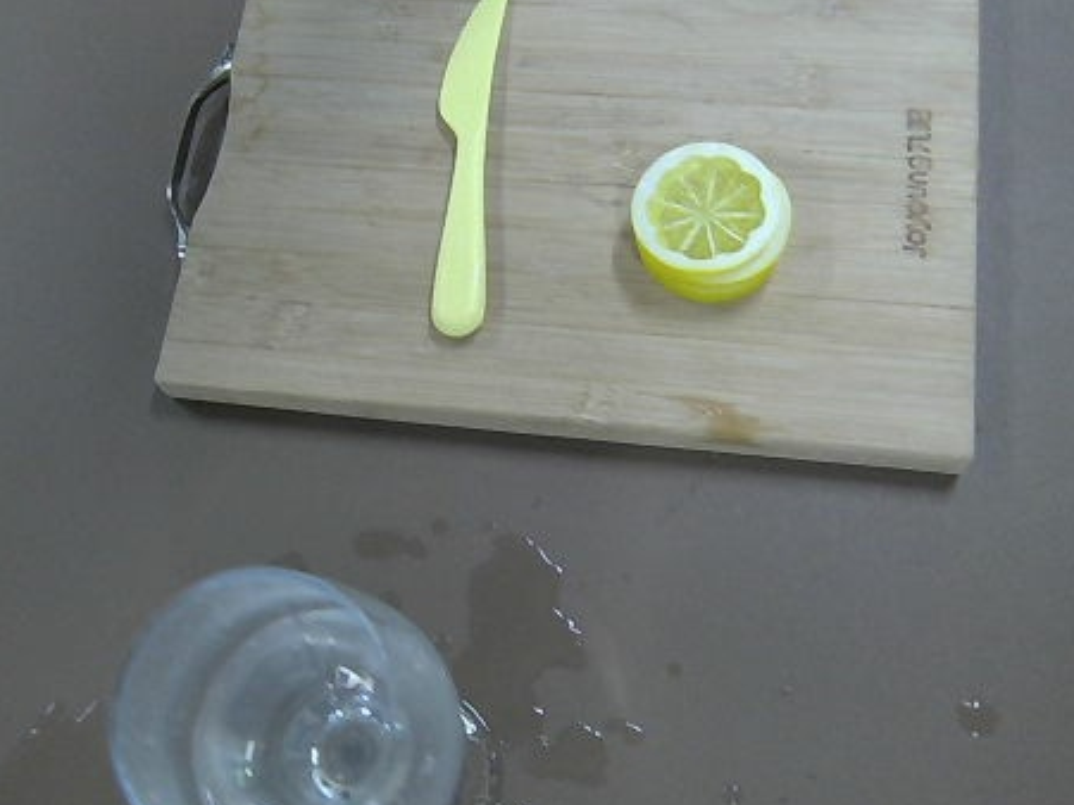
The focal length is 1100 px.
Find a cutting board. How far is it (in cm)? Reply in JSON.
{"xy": [570, 179], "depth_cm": 47.0}
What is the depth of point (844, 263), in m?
0.445
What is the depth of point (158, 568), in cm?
45.5
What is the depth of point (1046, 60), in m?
0.481
